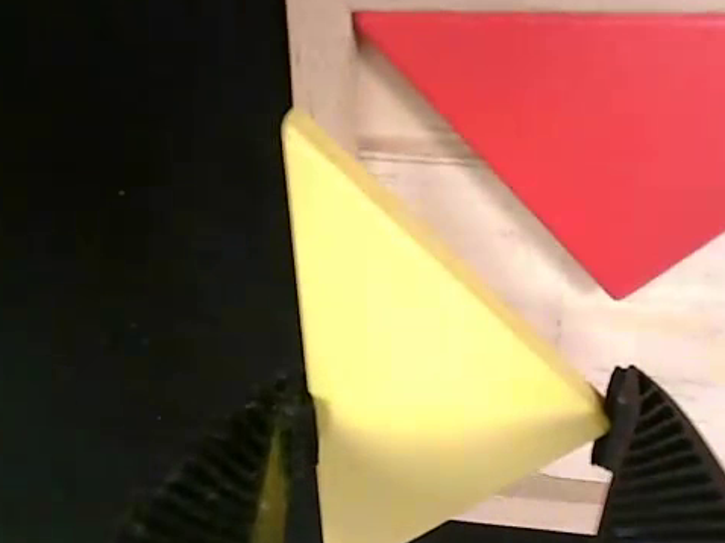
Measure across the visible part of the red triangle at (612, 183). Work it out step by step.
Actual size: about 5.3 cm
Edge pixels: (611, 296), (615, 15)
Apparent size = sqrt((615 - 611)^2 + (296 - 15)^2) = 281 px
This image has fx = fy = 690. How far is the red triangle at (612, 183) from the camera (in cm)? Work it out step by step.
Distance from the camera = focal length * actual size / apparent size = 690 * 5.3 / 281 = 13.0 cm
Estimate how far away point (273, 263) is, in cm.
14.8
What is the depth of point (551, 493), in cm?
17.6
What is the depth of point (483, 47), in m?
0.12
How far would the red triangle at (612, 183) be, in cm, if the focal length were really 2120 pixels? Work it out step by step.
Distance from the camera = focal length * actual size / apparent size = 2120 * 5.3 / 281 = 40.0 cm
